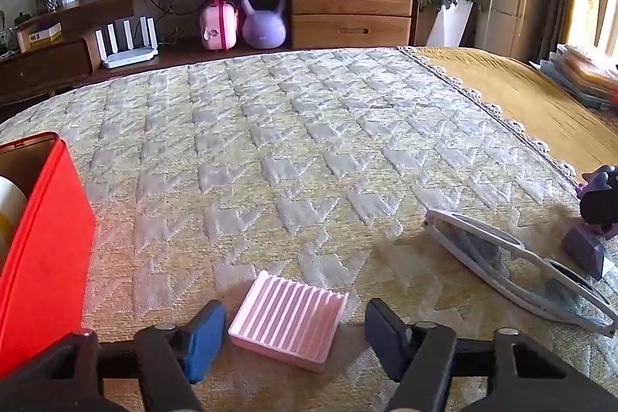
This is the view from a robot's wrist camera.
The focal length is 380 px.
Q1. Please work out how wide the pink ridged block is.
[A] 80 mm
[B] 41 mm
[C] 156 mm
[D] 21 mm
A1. B

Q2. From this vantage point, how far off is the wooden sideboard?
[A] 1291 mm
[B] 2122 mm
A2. A

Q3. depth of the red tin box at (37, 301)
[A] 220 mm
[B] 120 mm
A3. B

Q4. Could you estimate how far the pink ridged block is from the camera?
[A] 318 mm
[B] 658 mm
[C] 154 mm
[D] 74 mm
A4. C

